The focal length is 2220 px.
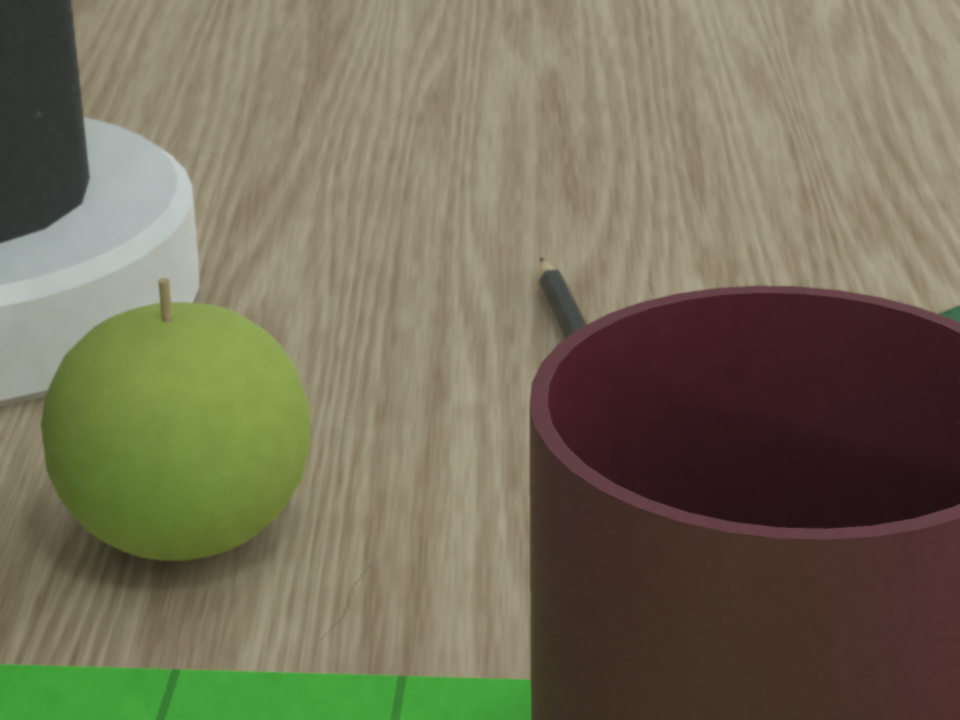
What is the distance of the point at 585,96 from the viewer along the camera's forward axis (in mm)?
786

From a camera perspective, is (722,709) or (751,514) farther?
(751,514)

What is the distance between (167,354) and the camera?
49.6 centimetres

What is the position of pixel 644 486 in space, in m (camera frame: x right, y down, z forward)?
(0.031, 0.024, 0.414)

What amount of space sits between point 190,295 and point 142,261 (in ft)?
0.112

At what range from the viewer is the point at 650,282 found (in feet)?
2.140

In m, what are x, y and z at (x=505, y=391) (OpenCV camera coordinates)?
(0.007, 0.008, 0.595)

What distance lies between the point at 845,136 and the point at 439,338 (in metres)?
0.197

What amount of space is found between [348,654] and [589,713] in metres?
0.134

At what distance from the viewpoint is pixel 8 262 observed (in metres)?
0.589

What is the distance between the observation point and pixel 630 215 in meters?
0.695

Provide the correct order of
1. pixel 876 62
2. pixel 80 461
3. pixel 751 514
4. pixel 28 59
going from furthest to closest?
pixel 876 62 > pixel 28 59 > pixel 80 461 > pixel 751 514

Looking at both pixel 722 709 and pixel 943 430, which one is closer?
pixel 722 709

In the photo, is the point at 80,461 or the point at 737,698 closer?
the point at 737,698

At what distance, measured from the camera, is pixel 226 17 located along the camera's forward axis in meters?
0.867

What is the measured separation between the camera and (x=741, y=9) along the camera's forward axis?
2.841 ft

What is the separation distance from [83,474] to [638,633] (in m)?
0.188

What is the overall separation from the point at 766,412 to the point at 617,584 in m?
0.078

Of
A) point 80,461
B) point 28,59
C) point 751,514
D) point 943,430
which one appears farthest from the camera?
point 28,59

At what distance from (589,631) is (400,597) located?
0.513 feet

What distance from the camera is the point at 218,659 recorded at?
1.602ft

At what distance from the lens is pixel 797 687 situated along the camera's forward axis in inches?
13.46

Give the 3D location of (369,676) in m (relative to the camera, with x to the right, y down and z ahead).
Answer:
(-0.024, 0.069, 0.481)
